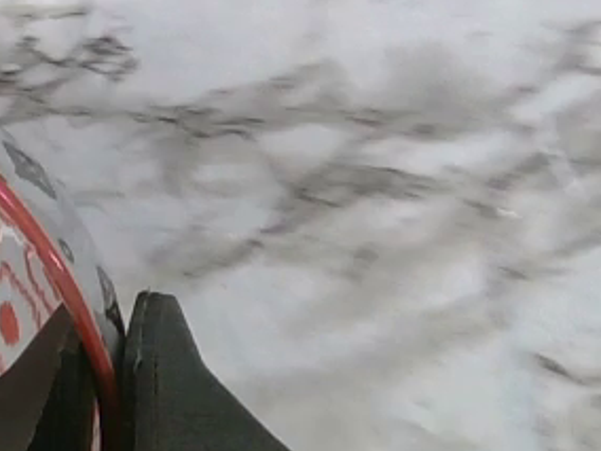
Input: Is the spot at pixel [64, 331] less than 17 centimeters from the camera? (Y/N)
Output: Y
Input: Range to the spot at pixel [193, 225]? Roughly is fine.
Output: roughly 22 centimeters
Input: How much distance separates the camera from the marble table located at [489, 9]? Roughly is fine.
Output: roughly 22 centimeters
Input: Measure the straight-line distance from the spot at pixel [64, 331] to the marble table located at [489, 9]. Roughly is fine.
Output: roughly 15 centimeters
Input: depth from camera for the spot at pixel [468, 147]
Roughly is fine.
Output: roughly 23 centimeters
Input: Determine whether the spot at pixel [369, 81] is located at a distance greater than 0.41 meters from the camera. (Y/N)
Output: N
